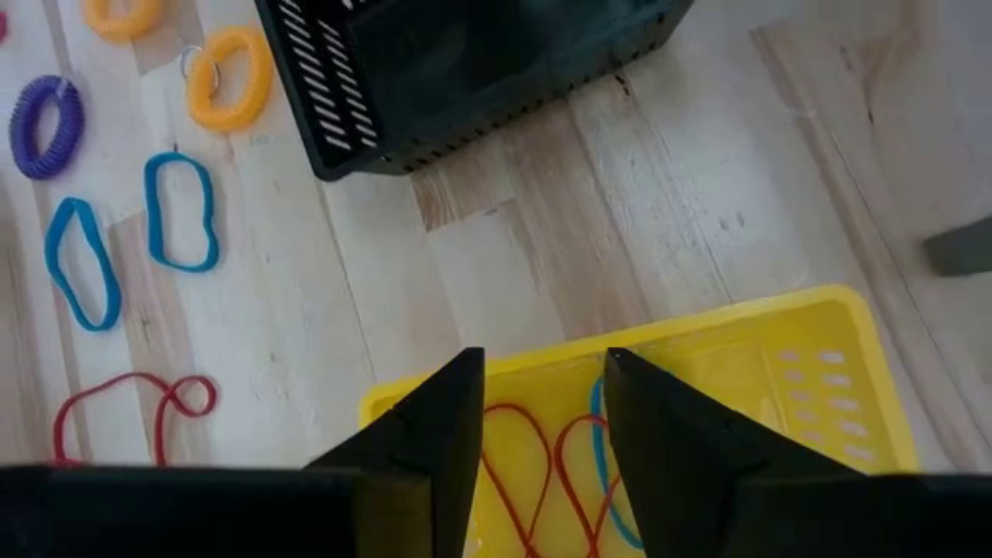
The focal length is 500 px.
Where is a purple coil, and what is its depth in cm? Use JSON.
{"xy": [42, 165], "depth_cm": 28.1}
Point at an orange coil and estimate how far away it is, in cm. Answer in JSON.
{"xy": [222, 118], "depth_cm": 25.5}
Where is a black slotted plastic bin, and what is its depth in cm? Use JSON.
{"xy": [411, 75], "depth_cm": 23.5}
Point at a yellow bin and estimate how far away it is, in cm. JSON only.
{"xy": [780, 355], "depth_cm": 18.1}
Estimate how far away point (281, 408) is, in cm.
23.9
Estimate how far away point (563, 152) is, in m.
0.216
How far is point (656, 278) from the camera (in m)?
0.203
